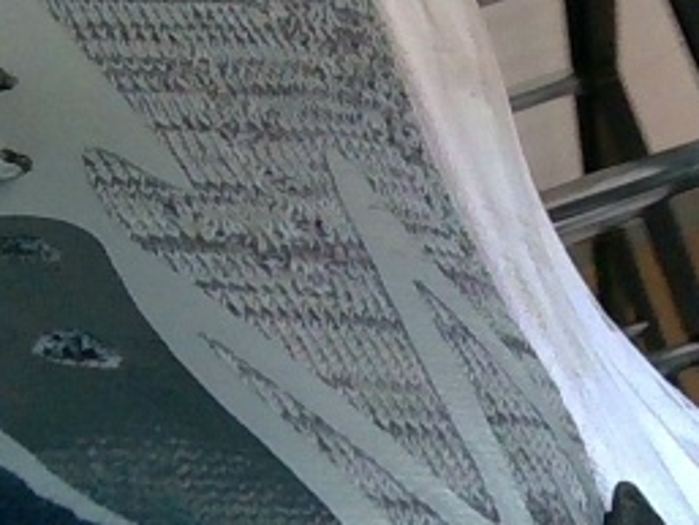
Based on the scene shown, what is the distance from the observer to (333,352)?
8.3cm

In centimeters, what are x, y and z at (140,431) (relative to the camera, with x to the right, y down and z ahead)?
(-1.3, 1.0, 6.9)

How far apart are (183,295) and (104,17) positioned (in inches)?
1.40

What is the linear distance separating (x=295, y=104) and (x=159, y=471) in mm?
47

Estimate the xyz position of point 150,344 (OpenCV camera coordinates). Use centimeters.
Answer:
(-1.3, 0.6, 7.7)

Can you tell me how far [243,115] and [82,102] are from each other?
0.014m

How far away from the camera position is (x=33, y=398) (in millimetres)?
70

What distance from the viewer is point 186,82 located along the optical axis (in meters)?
0.102

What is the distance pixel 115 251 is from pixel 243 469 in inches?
0.94

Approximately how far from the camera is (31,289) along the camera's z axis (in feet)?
0.257

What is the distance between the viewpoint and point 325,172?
0.327 feet

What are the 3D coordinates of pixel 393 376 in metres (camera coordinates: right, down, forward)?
(0.003, 0.009, 0.083)

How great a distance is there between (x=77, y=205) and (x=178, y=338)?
0.054 feet

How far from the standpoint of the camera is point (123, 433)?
69 mm

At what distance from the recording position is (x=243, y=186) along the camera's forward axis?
0.095 m

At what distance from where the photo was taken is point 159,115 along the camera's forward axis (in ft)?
0.322

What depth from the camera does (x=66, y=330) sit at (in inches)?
2.98
